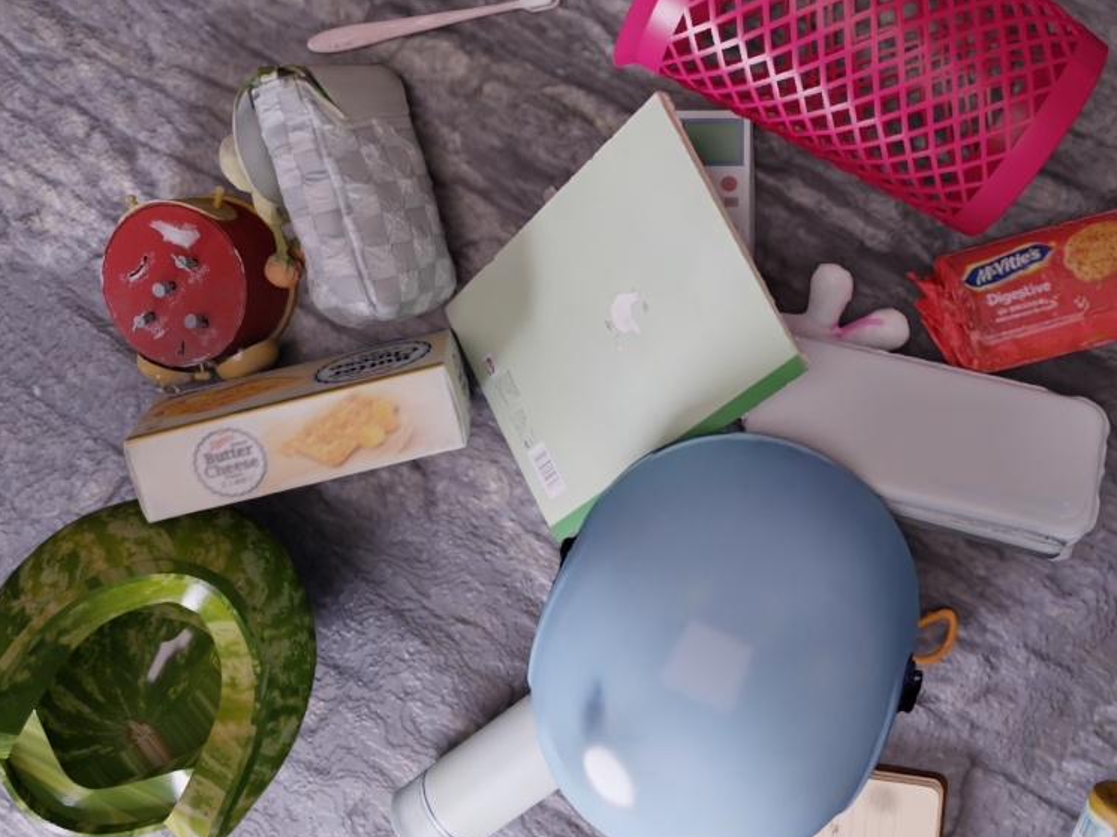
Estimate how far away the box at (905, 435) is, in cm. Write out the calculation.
Edge pixels: (745, 414), (1099, 506)
Real span ≈ 22.2 cm
Span in the image = √((1099 − 745)² + (506 − 414)²) = 366 px
Focal length ≈ 1370 px
Distance from the camera = focal length × real span ÷ span in the image = 1370 × 22.2 ÷ 366 = 83.1 cm
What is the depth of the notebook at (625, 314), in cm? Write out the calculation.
Edge pixels: (599, 147), (741, 417)
Real span ≈ 18.7 cm
Span in the image = √((741 − 599)² + (417 − 147)²) = 305 px
Distance from the camera = focal length × real span ÷ span in the image = 1370 × 18.7 ÷ 305 = 84.0 cm
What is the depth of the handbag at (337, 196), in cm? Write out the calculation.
Edge pixels: (293, 66), (369, 325)
Real span ≈ 17.6 cm
Span in the image = √((369 − 293)² + (325 − 66)²) = 270 px
Distance from the camera = focal length × real span ÷ span in the image = 1370 × 17.6 ÷ 270 = 89.3 cm
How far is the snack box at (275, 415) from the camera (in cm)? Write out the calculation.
Edge pixels: (126, 465), (467, 382)
Real span ≈ 22.9 cm
Span in the image = √((467 − 126)² + (465 − 382)²) = 351 px
Distance from the camera = focal length × real span ÷ span in the image = 1370 × 22.9 ÷ 351 = 89.4 cm
